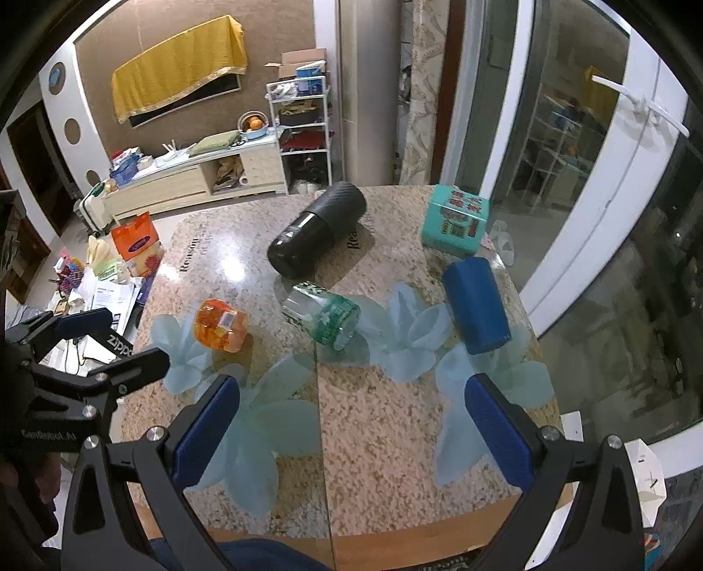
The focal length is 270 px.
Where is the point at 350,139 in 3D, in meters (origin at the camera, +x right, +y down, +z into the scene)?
(-0.026, -0.968, 1.448)

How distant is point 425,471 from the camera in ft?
0.84

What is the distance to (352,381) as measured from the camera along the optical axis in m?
0.32

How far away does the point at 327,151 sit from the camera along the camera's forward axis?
58.34 inches

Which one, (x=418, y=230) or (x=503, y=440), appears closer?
(x=503, y=440)

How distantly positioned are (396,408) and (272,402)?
0.15 metres

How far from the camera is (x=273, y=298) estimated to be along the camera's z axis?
393mm

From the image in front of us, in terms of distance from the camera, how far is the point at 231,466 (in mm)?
256

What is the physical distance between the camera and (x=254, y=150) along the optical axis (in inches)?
58.26

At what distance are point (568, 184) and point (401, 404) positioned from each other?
2343 millimetres

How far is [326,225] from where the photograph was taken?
1.268ft

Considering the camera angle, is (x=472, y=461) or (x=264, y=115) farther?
(x=264, y=115)

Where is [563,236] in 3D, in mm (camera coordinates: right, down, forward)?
(578, -169, 566)

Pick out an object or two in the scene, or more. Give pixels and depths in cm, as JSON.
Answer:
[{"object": "teal box", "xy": [457, 226], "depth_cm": 36.7}, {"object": "table", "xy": [378, 439], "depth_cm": 28.1}, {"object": "green jar", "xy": [323, 316], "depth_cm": 30.2}, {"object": "cup", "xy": [476, 305], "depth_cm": 31.6}, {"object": "orange pack", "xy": [221, 326], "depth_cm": 30.1}, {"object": "black flask", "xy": [317, 235], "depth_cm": 38.0}]

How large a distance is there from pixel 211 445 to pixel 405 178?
1708 millimetres

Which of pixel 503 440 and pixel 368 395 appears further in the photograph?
pixel 368 395

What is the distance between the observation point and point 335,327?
0.30 metres

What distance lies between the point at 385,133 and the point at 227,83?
117.9 centimetres
